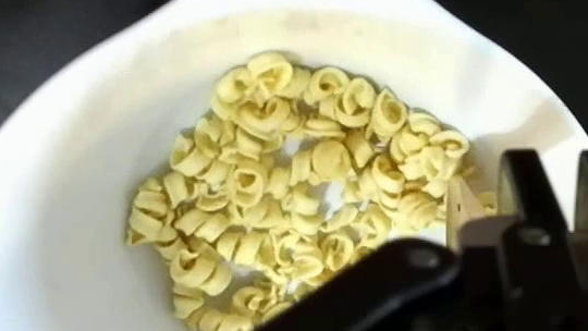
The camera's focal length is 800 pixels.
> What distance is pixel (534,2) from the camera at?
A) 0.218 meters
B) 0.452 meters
B) 0.452 meters
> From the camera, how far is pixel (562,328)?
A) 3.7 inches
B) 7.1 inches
A) 3.7 inches
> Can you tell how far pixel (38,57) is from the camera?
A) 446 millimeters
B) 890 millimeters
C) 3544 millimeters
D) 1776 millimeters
A) 446 millimeters
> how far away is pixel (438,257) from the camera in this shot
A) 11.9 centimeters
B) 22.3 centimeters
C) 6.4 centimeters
A) 11.9 centimeters
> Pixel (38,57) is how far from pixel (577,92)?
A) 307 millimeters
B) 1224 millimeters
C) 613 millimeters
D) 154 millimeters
A) 307 millimeters
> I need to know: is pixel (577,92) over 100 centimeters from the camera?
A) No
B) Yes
A) No
